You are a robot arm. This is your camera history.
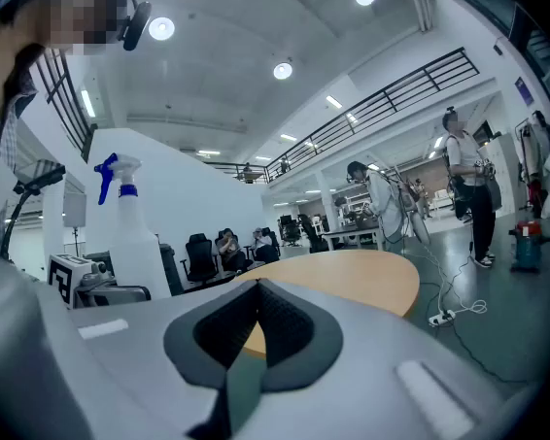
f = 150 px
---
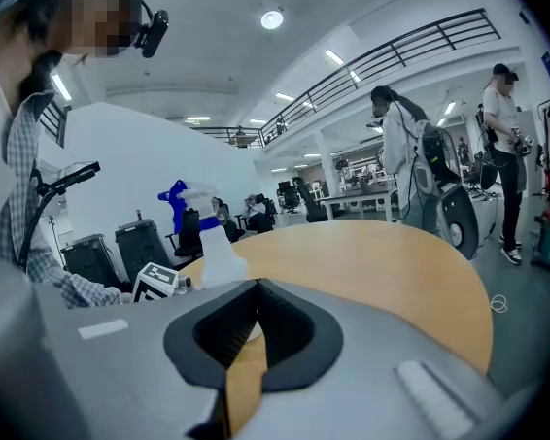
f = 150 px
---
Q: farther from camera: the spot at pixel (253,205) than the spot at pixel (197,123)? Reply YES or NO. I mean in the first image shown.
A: NO.
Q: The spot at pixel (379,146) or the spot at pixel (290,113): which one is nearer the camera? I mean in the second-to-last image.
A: The spot at pixel (379,146).
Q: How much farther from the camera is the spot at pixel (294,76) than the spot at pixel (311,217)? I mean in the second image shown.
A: 1.65 metres.
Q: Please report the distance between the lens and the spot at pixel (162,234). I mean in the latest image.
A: 1.88 metres.
